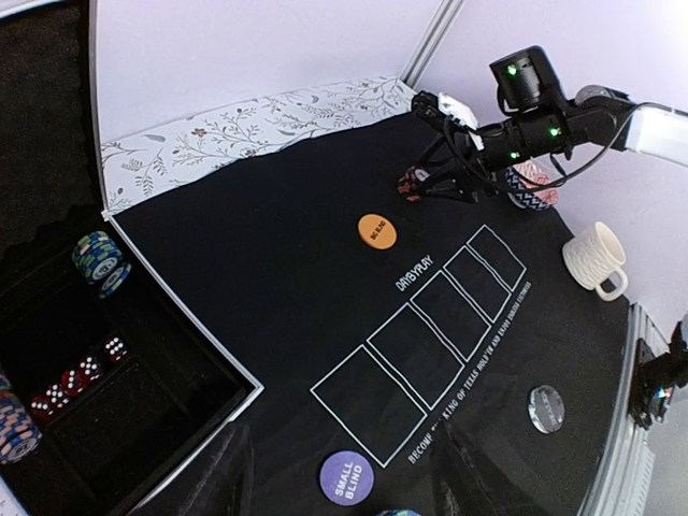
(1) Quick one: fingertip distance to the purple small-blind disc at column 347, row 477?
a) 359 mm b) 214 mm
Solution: b) 214 mm
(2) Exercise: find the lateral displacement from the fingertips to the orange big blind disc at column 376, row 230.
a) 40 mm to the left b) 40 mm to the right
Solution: b) 40 mm to the right
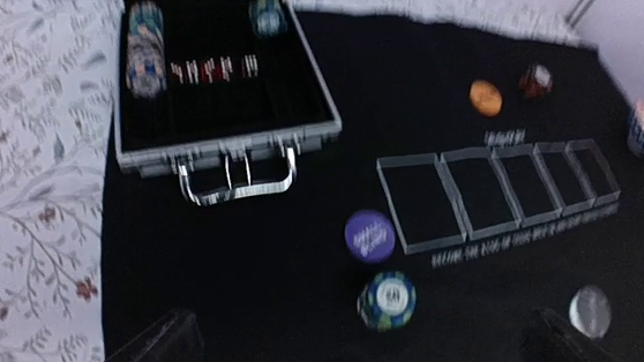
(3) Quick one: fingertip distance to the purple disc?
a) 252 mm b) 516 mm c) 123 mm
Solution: a) 252 mm
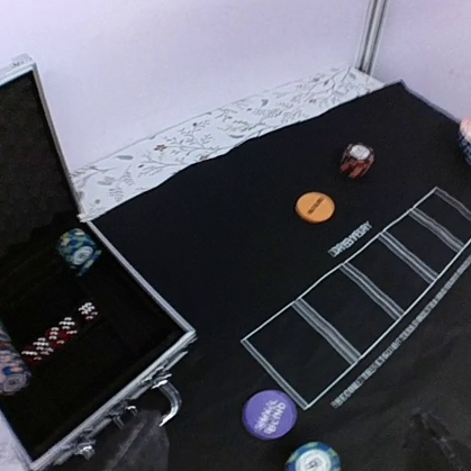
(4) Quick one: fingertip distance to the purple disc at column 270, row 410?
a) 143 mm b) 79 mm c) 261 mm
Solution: c) 261 mm
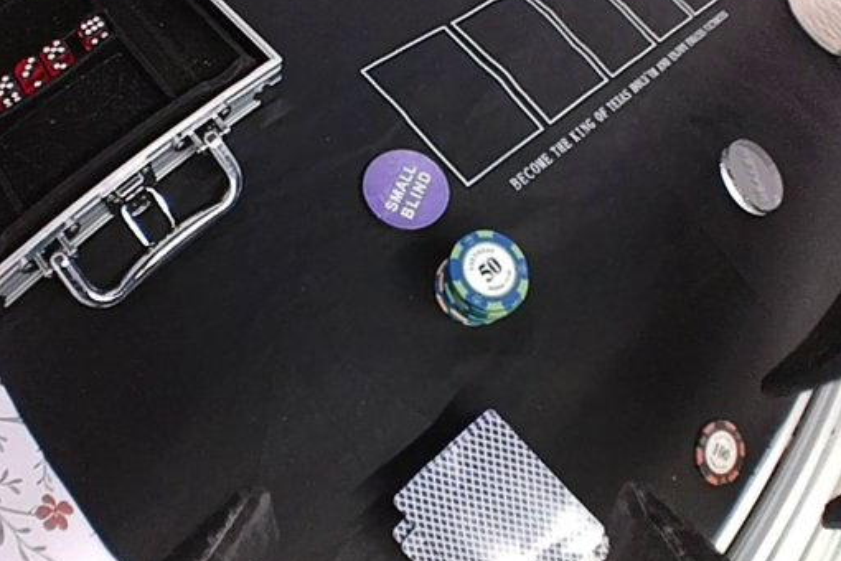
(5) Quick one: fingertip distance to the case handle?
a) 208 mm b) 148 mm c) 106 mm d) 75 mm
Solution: a) 208 mm
